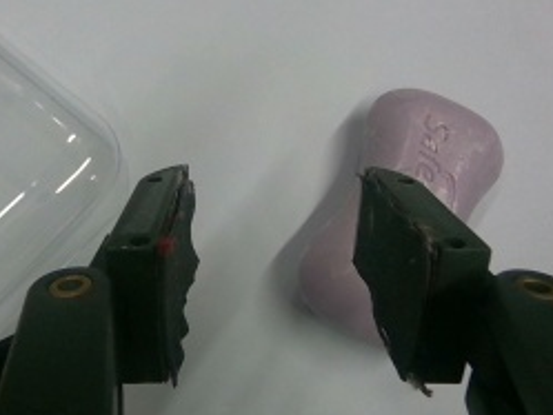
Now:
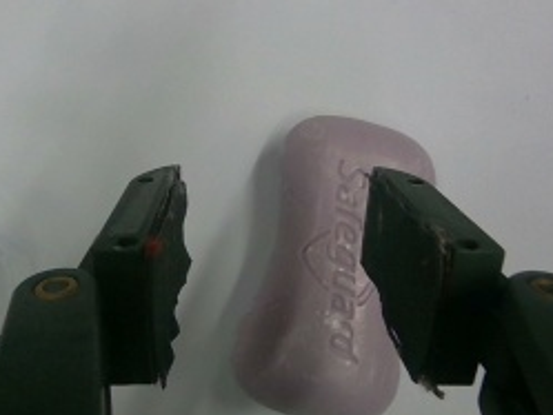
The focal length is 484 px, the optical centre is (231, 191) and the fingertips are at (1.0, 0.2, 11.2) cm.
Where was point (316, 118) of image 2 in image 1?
[402, 90]
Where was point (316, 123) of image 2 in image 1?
[401, 94]
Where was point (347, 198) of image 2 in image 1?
[430, 145]
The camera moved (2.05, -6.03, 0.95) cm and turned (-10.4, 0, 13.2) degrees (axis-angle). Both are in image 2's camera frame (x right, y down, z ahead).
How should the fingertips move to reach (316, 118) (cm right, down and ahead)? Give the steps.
In image 1: (402, 90)
Lens distortion: small
Corrected for the turn = (402, 90) rotated by (10.4, 0, -13.2) degrees = (373, -46)
Parallax in y = -46 - 118 = -164 px
Pixels from centre = -46 - 191 = -237 px
Depth = (focal length × move down - pixels from centre × move ahead) / parallax = (484 × (-6.03) - (-237) × 0.95) / (-164) = (-2918.52 - (-225.15)) / (-164) = -2693.37 / (-164) = 16.4 cm
Right of the camera = (x - centre x) × depth / focal length = (316 - 231) × 16.4 / 484 = 2.9 cm
Down from the camera = (y - centre y) × depth / focal length = (118 - 191) × 16.4 / 484 = -2.5 cm
From the fingertips = (right, down, depth) - fingertips = (2.9, -2.5, 16.4) - (1.0, 0.2, 11.2) = (1.9, -2.7, 5.2) cm
Between the fingers? no
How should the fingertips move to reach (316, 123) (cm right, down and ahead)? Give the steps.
In image 1: (401, 94)
Lens distortion: small
Corrected for the turn = (401, 94) rotated by (10.4, 0, -13.2) degrees = (373, -41)
Parallax in y = -41 - 123 = -164 px
Pixels from centre = -41 - 191 = -232 px
Depth = (focal length × move down - pixels from centre × move ahead) / parallax = (484 × (-6.03) - (-232) × 0.95) / (-164) = (-2918.52 - (-220.4)) / (-164) = -2698.12 / (-164) = 16.5 cm
Right of the camera = (x - centre x) × depth / focal length = (316 - 231) × 16.5 / 484 = 2.9 cm
Down from the camera = (y - centre y) × depth / focal length = (123 - 191) × 16.5 / 484 = -2.3 cm
From the fingertips = (right, down, depth) - fingertips = (2.9, -2.3, 16.5) - (1.0, 0.2, 11.2) = (1.9, -2.5, 5.3) cm
Between the fingers? no
